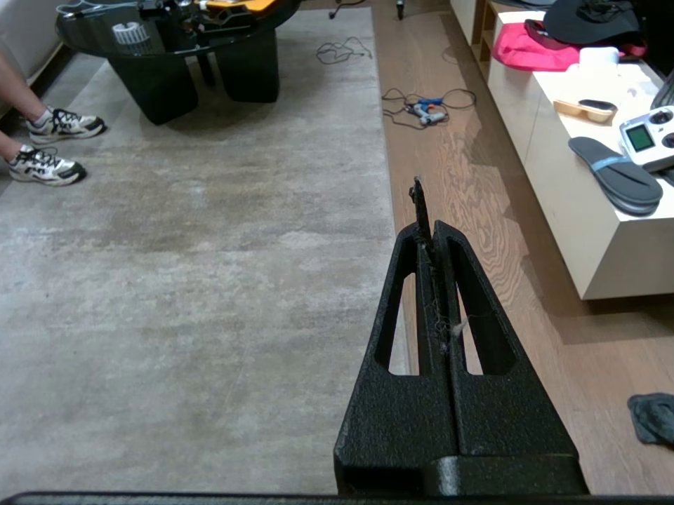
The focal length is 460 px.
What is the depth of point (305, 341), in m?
1.237
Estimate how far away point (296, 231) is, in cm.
151.0
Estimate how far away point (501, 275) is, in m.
1.381
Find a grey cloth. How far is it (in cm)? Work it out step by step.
Pixel: (661, 428)
Edge pixels: (663, 444), (673, 395)
Size in pixels = √((673 − 663)² + (444 − 395)²) = 50 px
Physical size ≈ 11.9 cm
Distance = focal length × physical size / size in pixels = 460 × 11.9 / 50 = 109.5 cm
